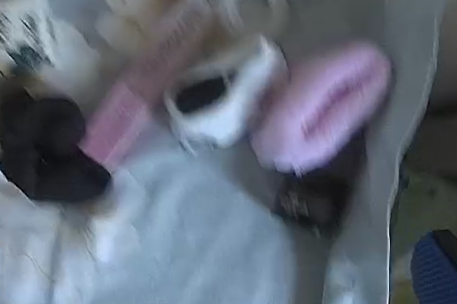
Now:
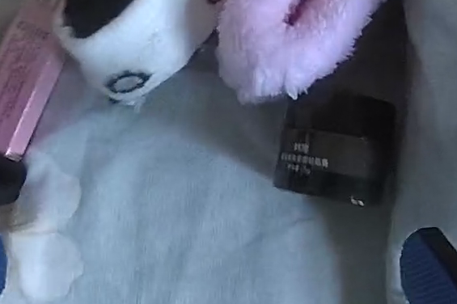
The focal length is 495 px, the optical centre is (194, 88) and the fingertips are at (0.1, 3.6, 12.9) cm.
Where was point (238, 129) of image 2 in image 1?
[254, 176]
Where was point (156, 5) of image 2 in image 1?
[234, 107]
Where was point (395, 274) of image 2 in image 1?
[331, 277]
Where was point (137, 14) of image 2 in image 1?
[223, 111]
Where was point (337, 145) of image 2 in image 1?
[312, 199]
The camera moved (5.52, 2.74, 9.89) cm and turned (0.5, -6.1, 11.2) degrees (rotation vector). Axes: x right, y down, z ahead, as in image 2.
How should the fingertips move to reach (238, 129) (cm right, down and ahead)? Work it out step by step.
Same point in image 1: (254, 176)
Lens distortion: small
Without the rotation = (254, 176) rotated by (-0.5, 6.1, -11.2) degrees = (325, 163)
Parallax in x = 325 - 238 = 87 px
Pixels from centre = 325 - 194 = 131 px
Depth = (focal length * move right - pixels from centre * move ahead) / parallax = (495 * 5.52 - 131 * 9.89) / 87 = (2732.4 - 1295.59) / 87 = 1436.81 / 87 = 16.5 cm
Right of the camera = (x - centre x) * depth / focal length = (238 - 194) * 16.5 / 495 = 1.5 cm
Down from the camera = (y - centre y) * depth / focal length = (129 - 88) * 16.5 / 495 = 1.4 cm
From the fingertips = (right, down, depth) - fingertips = (1.5, 1.4, 16.5) - (0.1, 3.6, 12.9) = (1.4, -2.2, 3.6) cm
Between the fingers? no
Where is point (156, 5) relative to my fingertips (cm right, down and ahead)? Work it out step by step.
Same point in image 1: (234, 107)
Lens distortion: small
Without the rotation = (234, 107) rotated by (-0.5, 6.1, -11.2) degrees = (291, 98)
Parallax in x = 291 - 156 = 135 px
Pixels from centre = 291 - 194 = 97 px
Depth = (focal length * move right - pixels from centre * move ahead) / parallax = (495 * 5.52 - 97 * 9.89) / 135 = (2732.4 - 959.33) / 135 = 1773.07 / 135 = 13.1 cm
Right of the camera = (x - centre x) * depth / focal length = (156 - 194) * 13.1 / 495 = -1.0 cm
Down from the camera = (y - centre y) * depth / focal length = (5 - 88) * 13.1 / 495 = -2.2 cm
From the fingertips = (right, down, depth) - fingertips = (-1.0, -2.2, 13.1) - (0.1, 3.6, 12.9) = (-1.1, -5.8, 0.2) cm
Between the fingers? no
